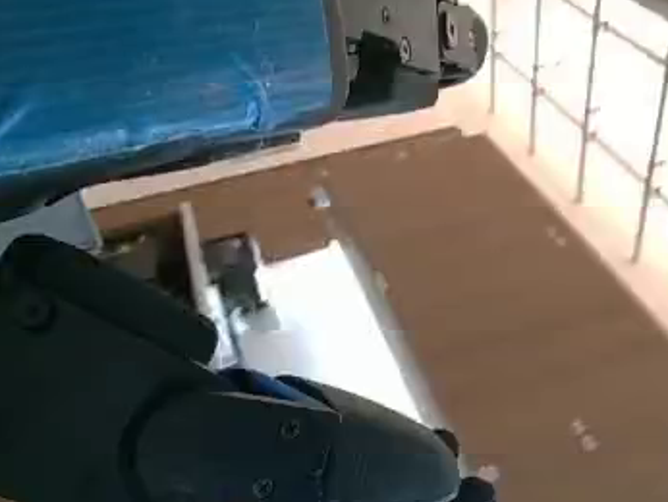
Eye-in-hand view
* **point column 659, row 246 camera depth:** 10.5 feet
* **Euclidean distance point column 417, row 363 to point column 377, row 172:** 4.5 feet
* **point column 659, row 246 → point column 427, row 263 length:** 3.3 feet
* **point column 361, row 153 distance from viewpoint:** 13.0 feet
